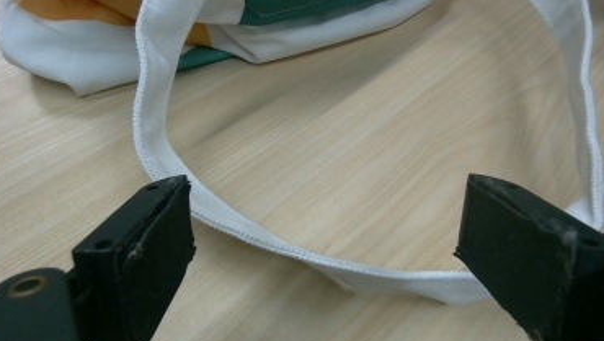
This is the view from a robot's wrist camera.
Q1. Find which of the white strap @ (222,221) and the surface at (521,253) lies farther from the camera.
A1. white strap @ (222,221)

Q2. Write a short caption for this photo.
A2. Looped fabric strap on a wooden surface

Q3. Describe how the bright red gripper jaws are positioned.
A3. The gripper jaws are black, not bright red, and they sit apart at the lower left and lower right.

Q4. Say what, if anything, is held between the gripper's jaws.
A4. The jaws are wide apart and nothing is gripped between them.

